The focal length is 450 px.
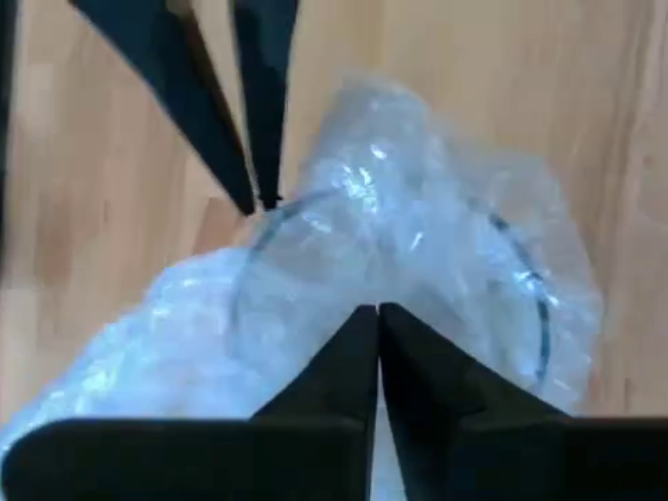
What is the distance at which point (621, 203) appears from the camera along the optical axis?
0.674ft

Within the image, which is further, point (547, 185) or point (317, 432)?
point (547, 185)

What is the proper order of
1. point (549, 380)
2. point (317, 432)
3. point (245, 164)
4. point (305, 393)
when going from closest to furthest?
point (317, 432), point (305, 393), point (245, 164), point (549, 380)

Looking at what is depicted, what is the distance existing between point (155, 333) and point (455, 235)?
148mm

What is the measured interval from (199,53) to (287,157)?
136 mm

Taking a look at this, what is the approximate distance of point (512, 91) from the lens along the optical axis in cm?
20.9

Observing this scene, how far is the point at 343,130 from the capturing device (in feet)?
0.70

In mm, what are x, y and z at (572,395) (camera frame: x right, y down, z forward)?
(110, 67, 205)

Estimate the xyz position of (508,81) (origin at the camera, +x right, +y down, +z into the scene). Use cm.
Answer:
(8.1, -7.9, 20.9)

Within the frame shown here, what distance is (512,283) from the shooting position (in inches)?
7.80

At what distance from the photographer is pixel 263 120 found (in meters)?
0.09

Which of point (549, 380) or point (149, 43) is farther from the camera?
point (549, 380)

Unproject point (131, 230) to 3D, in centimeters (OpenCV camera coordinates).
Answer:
(-10.1, -1.0, 22.6)

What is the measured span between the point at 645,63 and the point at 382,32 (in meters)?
0.12

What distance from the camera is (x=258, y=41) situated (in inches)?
3.25

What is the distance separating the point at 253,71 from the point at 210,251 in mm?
149

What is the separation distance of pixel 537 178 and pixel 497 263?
0.151 feet

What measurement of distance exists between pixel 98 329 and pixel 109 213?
59mm

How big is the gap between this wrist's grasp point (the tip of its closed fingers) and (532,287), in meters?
0.12

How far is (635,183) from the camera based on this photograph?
0.20 meters

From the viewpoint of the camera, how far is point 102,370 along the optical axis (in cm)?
22.1

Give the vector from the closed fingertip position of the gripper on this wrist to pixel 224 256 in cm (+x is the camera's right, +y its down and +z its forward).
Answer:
(-6.5, -1.6, 11.1)

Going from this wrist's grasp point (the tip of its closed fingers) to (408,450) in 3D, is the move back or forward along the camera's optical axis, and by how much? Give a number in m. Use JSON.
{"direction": "back", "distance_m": 0.027}

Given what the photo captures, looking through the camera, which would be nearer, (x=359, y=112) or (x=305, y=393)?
(x=305, y=393)

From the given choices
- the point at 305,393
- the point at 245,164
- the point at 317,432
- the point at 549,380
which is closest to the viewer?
the point at 317,432

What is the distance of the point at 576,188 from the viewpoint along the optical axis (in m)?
0.21

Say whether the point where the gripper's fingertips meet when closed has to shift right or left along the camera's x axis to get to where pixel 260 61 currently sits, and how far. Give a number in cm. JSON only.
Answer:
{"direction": "left", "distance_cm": 2.6}
